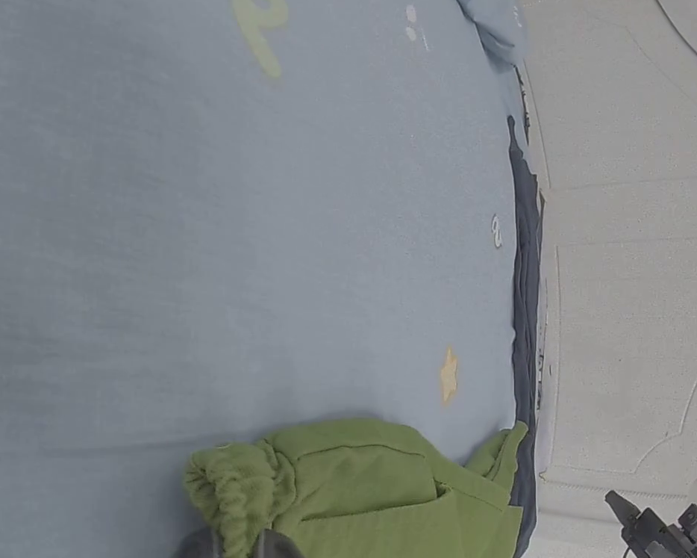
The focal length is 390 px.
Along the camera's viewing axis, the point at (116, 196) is 7.0 cm out.
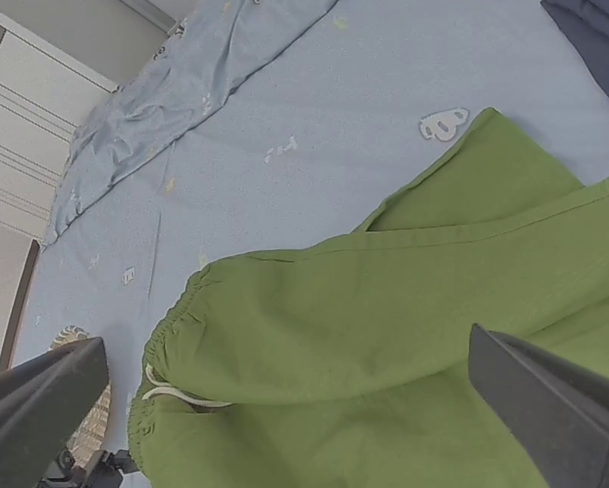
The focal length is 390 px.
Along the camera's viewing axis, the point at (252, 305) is 39.6 cm out.
